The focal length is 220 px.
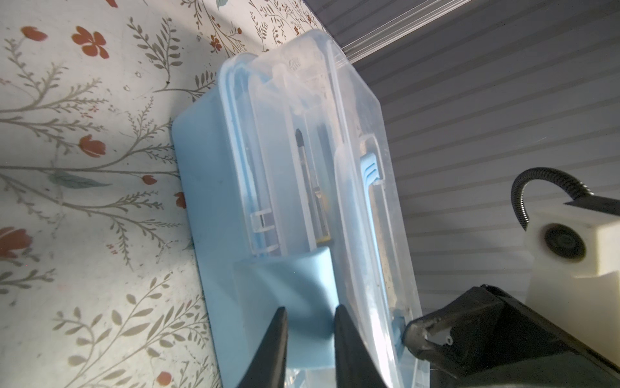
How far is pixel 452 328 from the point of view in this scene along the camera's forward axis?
0.166m

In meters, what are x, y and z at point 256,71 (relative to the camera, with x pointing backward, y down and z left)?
(-0.122, -0.064, 0.030)

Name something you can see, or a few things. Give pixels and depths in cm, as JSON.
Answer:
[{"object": "light-blue latch", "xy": [302, 279], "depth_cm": 9.9}]

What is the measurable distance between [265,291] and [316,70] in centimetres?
10.3

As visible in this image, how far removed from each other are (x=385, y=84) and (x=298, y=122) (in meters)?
0.671

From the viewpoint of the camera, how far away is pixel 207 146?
0.141m

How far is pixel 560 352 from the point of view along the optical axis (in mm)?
125

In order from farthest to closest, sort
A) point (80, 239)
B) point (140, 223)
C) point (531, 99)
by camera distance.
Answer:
point (531, 99) > point (140, 223) > point (80, 239)

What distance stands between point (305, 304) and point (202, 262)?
97 mm

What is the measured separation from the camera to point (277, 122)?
0.119 m

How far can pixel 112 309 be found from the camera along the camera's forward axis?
0.118 metres

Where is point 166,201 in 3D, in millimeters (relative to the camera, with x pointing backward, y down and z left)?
(-151, 5, 100)

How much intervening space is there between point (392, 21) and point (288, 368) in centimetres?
78.4

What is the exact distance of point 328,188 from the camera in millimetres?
112

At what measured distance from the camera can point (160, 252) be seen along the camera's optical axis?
143 mm

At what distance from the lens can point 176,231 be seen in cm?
15.3

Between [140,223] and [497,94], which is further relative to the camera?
[497,94]

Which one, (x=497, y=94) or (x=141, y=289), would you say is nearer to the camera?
(x=141, y=289)
